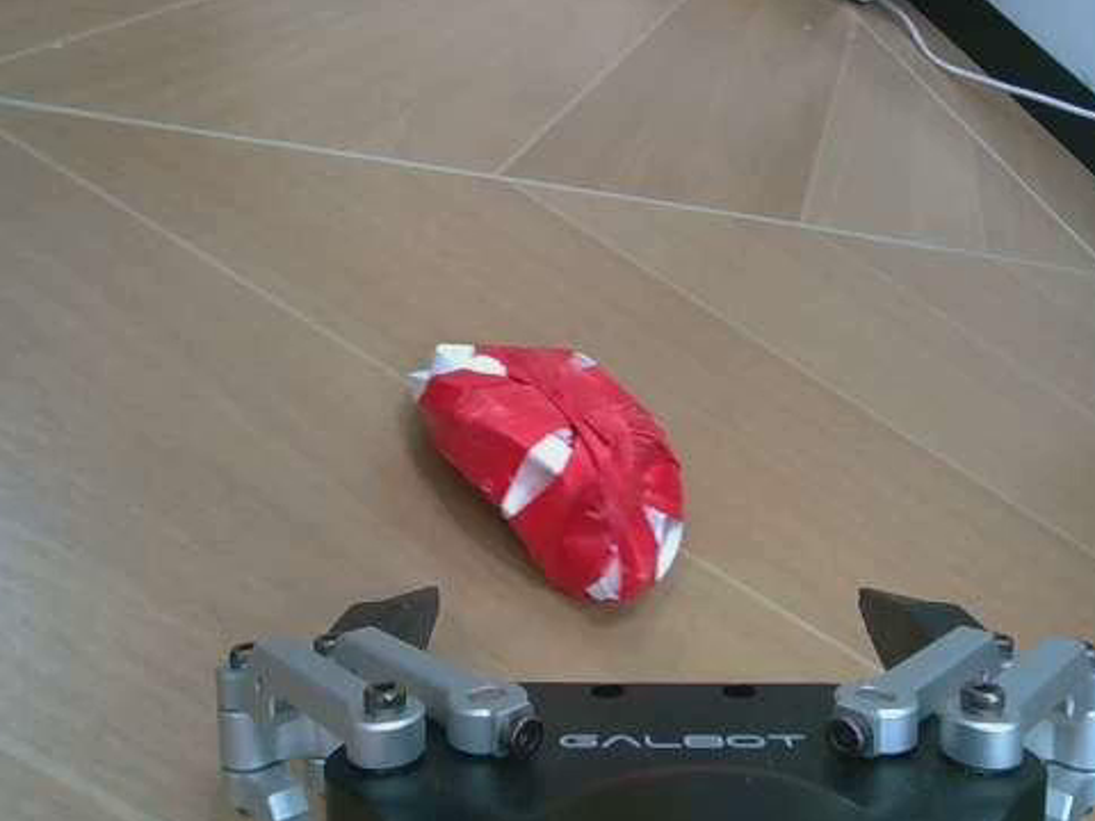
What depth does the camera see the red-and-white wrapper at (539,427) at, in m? About 0.236m from the camera.
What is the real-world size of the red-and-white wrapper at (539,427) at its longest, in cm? I make the red-and-white wrapper at (539,427) about 8.6cm.
